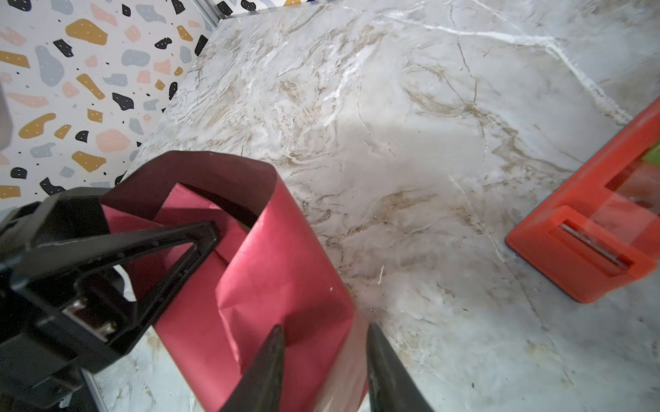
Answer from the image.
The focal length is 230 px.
The point at x=88, y=77 has a depth from the camera of 50 cm.
The segment joining the point at x=146, y=167 and the point at x=390, y=185 has a length of 22 cm.
The point at x=292, y=104 is at a depth of 38 cm.
The distance separating the point at x=185, y=383 and the point at x=378, y=97 is roughly 41 cm.
Of the point at x=146, y=167 and the point at x=185, y=383, the one in front from the camera's view is the point at x=146, y=167.
The distance from the camera to the point at x=378, y=97 is 31 cm.
